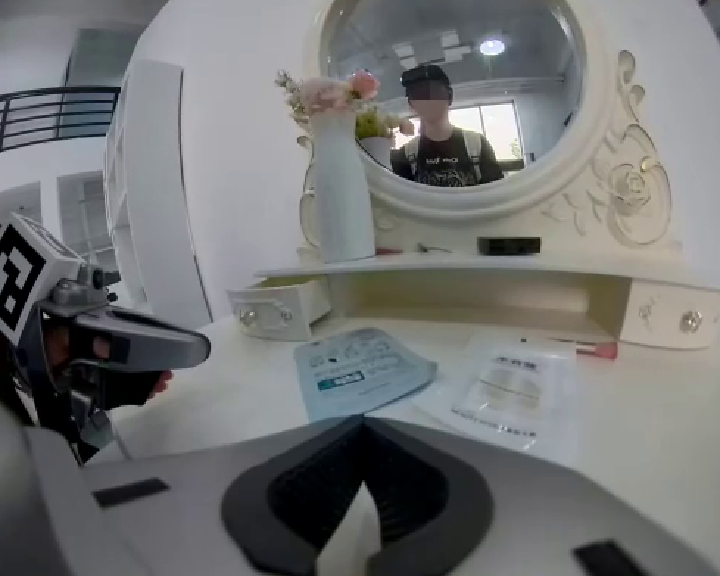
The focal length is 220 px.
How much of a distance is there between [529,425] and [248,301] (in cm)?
34.3

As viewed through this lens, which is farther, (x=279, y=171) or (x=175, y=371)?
(x=279, y=171)

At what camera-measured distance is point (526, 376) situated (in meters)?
0.148

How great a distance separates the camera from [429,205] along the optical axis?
0.325 metres

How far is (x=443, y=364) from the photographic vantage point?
0.625ft

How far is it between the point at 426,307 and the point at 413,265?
0.120 metres

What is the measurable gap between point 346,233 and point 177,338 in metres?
0.247

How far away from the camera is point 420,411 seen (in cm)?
14.0

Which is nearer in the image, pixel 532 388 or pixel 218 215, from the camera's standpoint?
pixel 532 388

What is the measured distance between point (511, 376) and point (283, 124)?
1.985ft

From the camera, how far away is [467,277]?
0.328 meters

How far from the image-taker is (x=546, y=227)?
0.258 meters

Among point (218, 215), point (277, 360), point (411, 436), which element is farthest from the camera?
point (218, 215)

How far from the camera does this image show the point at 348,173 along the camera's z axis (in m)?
0.316

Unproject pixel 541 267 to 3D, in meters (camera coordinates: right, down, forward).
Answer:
(0.184, -0.025, 0.188)

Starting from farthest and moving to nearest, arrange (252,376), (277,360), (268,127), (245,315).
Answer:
1. (268,127)
2. (245,315)
3. (277,360)
4. (252,376)

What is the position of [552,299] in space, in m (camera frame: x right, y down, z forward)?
(0.288, 0.011, 0.266)

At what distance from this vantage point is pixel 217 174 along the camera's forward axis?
628mm

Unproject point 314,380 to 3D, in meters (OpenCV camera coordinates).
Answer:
(-0.043, 0.085, 0.193)

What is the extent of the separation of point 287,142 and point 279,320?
400 millimetres

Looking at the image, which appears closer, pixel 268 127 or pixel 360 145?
pixel 360 145

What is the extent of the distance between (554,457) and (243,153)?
780mm

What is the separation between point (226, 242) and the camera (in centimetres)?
68.2
